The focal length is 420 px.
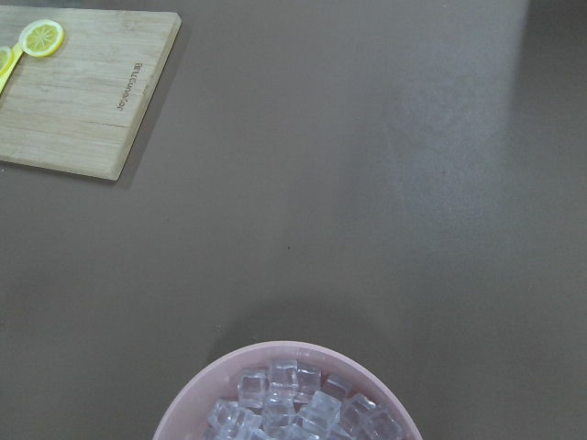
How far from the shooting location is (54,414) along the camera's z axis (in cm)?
42.6

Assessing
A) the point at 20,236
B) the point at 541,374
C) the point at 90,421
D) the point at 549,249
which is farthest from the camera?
the point at 20,236

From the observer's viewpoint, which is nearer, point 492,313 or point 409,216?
point 492,313

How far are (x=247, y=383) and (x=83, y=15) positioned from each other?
55.3 centimetres

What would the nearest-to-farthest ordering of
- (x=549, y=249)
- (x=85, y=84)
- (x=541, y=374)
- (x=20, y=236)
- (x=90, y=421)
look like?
(x=541, y=374) < (x=549, y=249) < (x=90, y=421) < (x=20, y=236) < (x=85, y=84)

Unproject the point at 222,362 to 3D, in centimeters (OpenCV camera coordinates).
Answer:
(-5.3, 10.6, 31.2)

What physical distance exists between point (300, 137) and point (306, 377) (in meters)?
0.257

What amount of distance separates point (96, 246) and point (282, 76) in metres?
0.293

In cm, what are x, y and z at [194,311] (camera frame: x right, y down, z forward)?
(-10.2, 9.5, 43.3)

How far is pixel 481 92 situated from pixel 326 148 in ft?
0.571

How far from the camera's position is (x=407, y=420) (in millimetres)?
274

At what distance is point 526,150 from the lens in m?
0.418

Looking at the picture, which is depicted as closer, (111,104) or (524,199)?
(524,199)

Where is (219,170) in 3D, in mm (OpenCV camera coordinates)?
(-85, -54, 483)

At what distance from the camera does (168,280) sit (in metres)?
0.450

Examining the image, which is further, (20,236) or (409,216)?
(20,236)

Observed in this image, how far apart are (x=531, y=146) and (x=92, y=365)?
19.51 inches

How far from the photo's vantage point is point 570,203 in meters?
0.393

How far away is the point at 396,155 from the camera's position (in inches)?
17.51

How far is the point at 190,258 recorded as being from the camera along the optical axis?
17.86 inches

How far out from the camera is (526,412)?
0.346 m

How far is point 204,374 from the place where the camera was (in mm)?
311

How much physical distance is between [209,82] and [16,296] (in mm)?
337
